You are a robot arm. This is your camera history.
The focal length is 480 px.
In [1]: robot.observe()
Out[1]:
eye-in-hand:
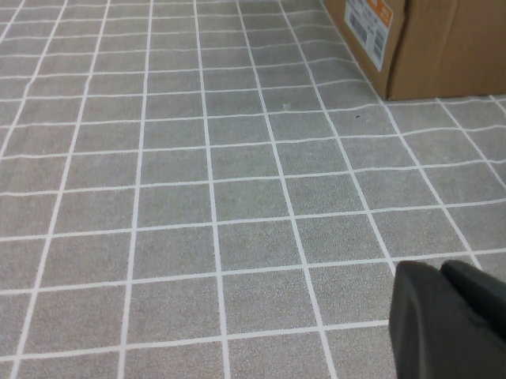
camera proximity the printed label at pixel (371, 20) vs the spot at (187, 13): The printed label at pixel (371, 20)
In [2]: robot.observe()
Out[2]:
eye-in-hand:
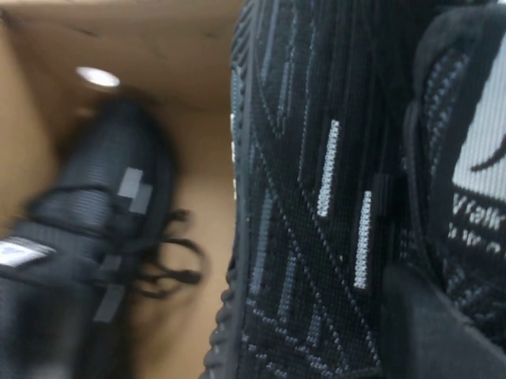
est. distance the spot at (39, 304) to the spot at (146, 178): 11.7cm
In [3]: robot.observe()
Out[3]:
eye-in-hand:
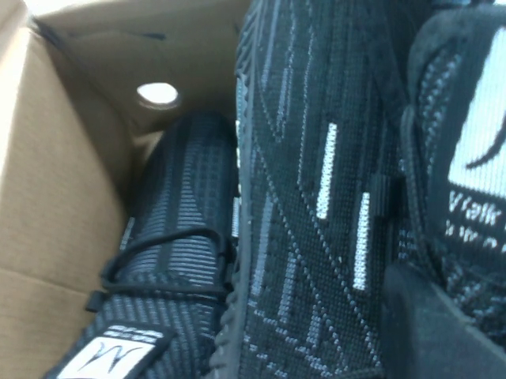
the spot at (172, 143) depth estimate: 29.1cm
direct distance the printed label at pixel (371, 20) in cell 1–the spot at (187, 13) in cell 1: 21.8cm
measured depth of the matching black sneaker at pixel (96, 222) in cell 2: 31.9cm
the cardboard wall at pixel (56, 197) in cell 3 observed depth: 25.4cm
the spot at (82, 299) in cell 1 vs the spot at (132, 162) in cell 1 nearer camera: The spot at (82, 299) in cell 1
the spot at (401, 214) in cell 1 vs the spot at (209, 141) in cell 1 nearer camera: The spot at (401, 214) in cell 1
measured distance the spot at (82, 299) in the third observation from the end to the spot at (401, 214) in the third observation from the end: 19.3cm
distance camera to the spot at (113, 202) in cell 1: 30.6cm
